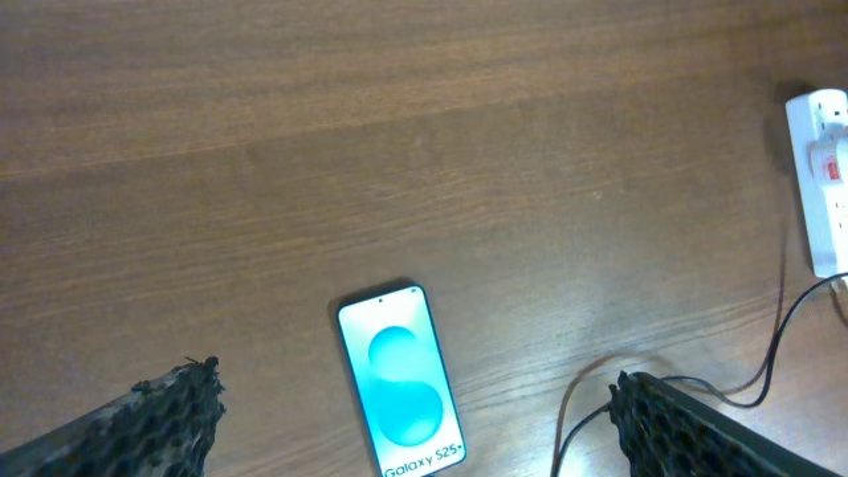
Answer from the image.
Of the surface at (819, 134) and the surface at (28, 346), the surface at (819, 134) is higher.
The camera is 358 mm above the table.
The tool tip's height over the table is 264 mm.
